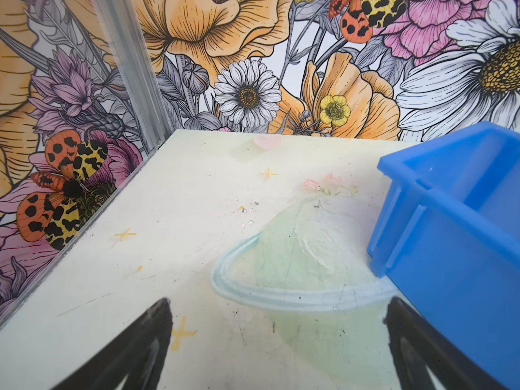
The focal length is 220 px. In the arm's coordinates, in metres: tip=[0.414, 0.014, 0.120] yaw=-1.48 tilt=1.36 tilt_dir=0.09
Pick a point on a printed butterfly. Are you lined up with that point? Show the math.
Printed butterfly: at (48, 214)
Spot straight below the gripper: (278, 388)
Error right in the picture: about -0.290 m
Error up in the picture: about 0.157 m
Picture right, in the arm's axes = (cos(yaw), sin(yaw)) = (cos(-1.48), sin(-1.48)) = (0.091, -0.996)
Picture up, in the arm's axes = (-sin(yaw), cos(yaw)) = (0.996, 0.091)
Move = error right * picture right + error up * picture up = -0.290 * (0.091, -0.996) + 0.157 * (0.996, 0.091) = (0.130, 0.303) m
Target = tip + move = (0.414, 0.014) + (0.130, 0.303) = (0.544, 0.317) m
Distance to move = sqrt(0.130^2 + 0.303^2) = 0.330 m
Lined up (within 0.02 m)? 0.330 >= 0.02, so no
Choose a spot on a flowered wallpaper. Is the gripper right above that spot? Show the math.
Flowered wallpaper: at (58, 140)
Spot straight below the gripper: (278, 388)
Error right in the picture: about -0.283 m
Error up in the picture: about 0.218 m
Picture right, in the arm's axes = (cos(yaw), sin(yaw)) = (cos(-1.48), sin(-1.48)) = (0.091, -0.996)
Picture up, in the arm's axes = (-sin(yaw), cos(yaw)) = (0.996, 0.091)
Move = error right * picture right + error up * picture up = -0.283 * (0.091, -0.996) + 0.218 * (0.996, 0.091) = (0.191, 0.302) m
Target = tip + move = (0.414, 0.014) + (0.191, 0.302) = (0.605, 0.316) m
Distance to move = sqrt(0.191^2 + 0.302^2) = 0.357 m
Lined up (within 0.02 m)? 0.357 >= 0.02, so no
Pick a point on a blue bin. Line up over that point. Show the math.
Blue bin: at (484, 244)
Spot straight below the gripper: (278, 388)
Error right in the picture: about 0.121 m
Error up in the picture: about 0.038 m
Picture right, in the arm's axes = (cos(yaw), sin(yaw)) = (cos(-1.48), sin(-1.48)) = (0.091, -0.996)
Picture up, in the arm's axes = (-sin(yaw), cos(yaw)) = (0.996, 0.091)
Move = error right * picture right + error up * picture up = 0.121 * (0.091, -0.996) + 0.038 * (0.996, 0.091) = (0.049, -0.117) m
Target = tip + move = (0.414, 0.014) + (0.049, -0.117) = (0.463, -0.103) m
Distance to move = sqrt(0.049^2 + (-0.117)^2) = 0.127 m
Lined up before moving (within 0.02 m)? 0.127 >= 0.02, so no
